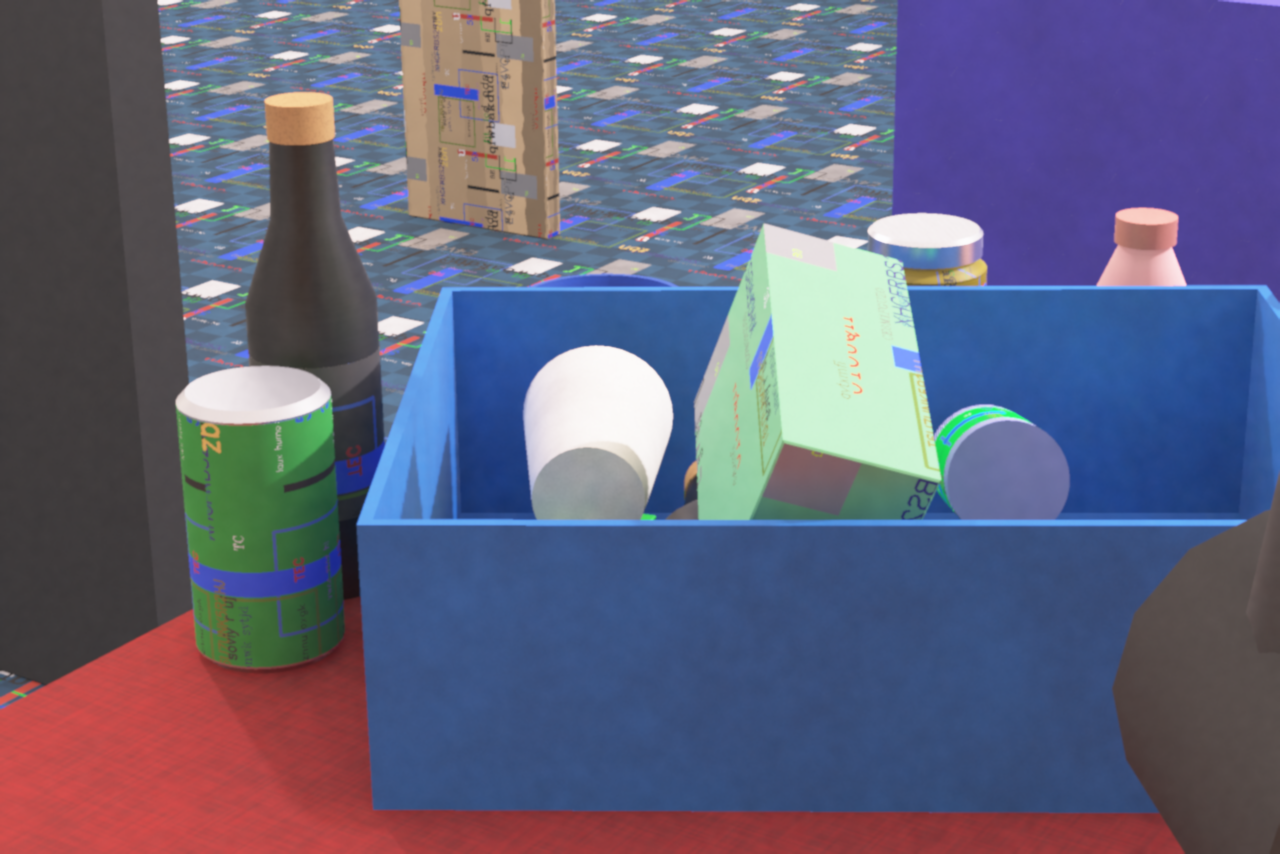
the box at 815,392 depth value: 91cm
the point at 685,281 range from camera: 373cm
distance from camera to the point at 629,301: 116cm
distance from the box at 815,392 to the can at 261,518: 25cm
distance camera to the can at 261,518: 101cm
